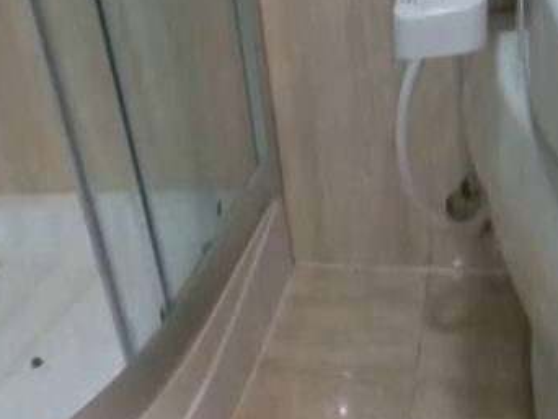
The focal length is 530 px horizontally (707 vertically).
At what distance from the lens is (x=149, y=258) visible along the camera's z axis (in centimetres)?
68.5

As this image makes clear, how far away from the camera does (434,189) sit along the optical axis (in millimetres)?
939

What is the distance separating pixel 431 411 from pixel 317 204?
0.353m

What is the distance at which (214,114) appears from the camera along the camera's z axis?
844 mm

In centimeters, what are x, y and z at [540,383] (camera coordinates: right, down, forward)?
(35.0, 17.8, 73.8)

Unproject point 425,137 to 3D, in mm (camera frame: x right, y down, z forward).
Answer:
(229, -83, 890)

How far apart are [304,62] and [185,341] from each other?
15.26 inches

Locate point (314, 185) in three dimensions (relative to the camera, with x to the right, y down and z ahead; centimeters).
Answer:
(6.1, -3.2, 100.1)

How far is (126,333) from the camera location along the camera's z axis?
650 millimetres

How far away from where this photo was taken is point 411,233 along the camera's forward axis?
100.1 cm

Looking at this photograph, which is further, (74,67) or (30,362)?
(30,362)

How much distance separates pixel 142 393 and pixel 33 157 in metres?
0.571

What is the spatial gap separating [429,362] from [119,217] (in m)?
0.535

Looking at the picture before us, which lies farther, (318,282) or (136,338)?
(318,282)

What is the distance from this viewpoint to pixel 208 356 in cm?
80.3

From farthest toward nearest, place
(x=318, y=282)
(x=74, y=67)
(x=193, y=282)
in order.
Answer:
(x=318, y=282)
(x=193, y=282)
(x=74, y=67)

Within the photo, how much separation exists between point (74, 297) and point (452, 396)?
68.7 centimetres

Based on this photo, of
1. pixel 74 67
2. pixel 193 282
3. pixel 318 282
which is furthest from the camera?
pixel 318 282

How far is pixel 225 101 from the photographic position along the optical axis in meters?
0.874

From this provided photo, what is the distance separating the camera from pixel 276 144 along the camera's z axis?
0.994 meters

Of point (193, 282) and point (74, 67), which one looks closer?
point (74, 67)

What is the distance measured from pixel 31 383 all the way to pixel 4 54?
19.15 inches

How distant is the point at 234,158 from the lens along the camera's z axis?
0.910 m
